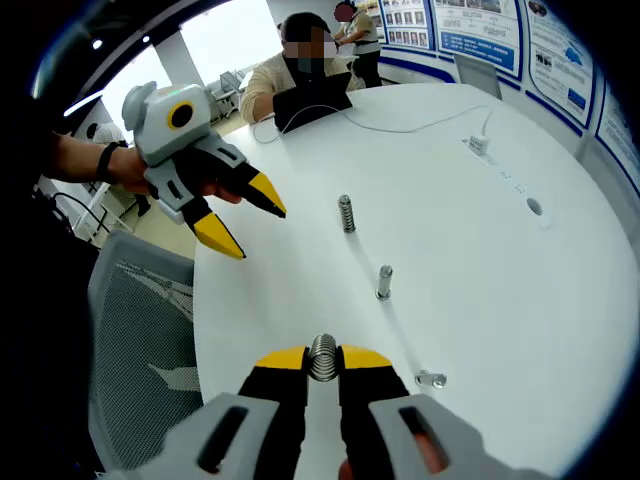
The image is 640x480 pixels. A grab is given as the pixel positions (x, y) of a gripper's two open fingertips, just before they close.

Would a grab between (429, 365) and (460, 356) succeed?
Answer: No

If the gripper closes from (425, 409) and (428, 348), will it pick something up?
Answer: Yes

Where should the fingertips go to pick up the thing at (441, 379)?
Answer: [[412, 382], [445, 374]]

